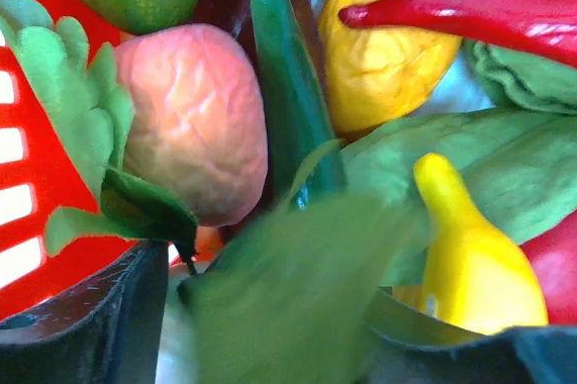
Operator: If this image were projected onto a see-through screen, is the yellow pepper at (481, 294) on the right or left for viewers on the projector's side?
Robot: Right
Operator: Fill the blank with right or left so the sentence is incorrect for the camera view: 'The gripper is not to the ___ of the yellow pepper at (481, 294).'
Robot: Left
